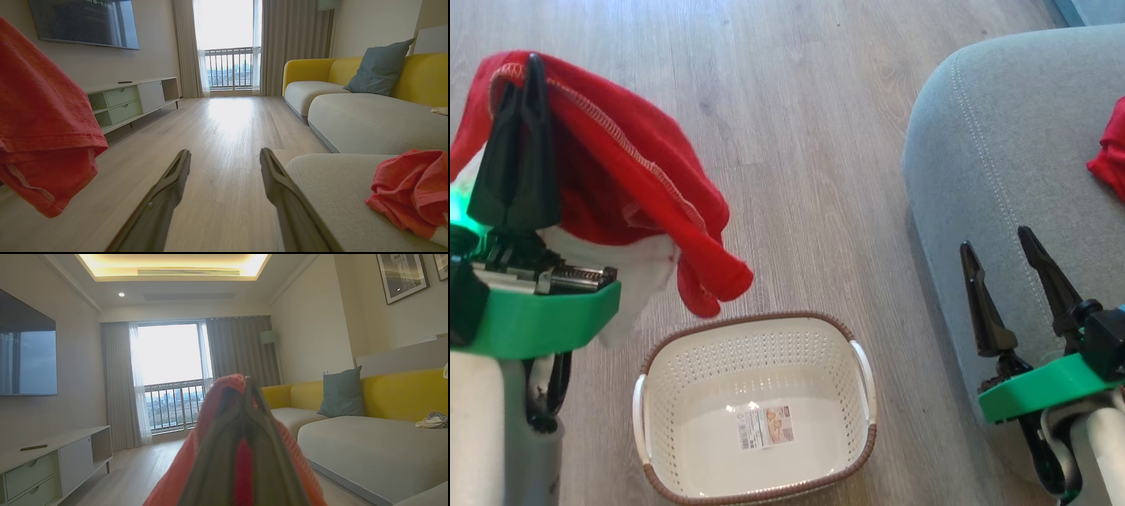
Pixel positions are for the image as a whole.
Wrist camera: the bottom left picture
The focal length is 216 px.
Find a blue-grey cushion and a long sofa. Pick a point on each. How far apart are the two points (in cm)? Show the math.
Blue-grey cushion: at (342, 391), depth ≈ 185.6 cm
Long sofa: at (408, 451), depth ≈ 91.2 cm
Gap across the image ≈ 15.8 cm
Depth gap = 185.6 − 91.2 = 94.4 cm
Total distance = √(gap across the image² + depth gap²) = √(15.8² + 94.4²) = 95.7 cm
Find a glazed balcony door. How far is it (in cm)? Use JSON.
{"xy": [170, 354], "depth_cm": 353.7}
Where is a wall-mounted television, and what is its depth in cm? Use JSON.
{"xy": [11, 351], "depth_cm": 133.5}
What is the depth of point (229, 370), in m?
3.640
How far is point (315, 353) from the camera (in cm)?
290.0
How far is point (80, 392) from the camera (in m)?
2.380
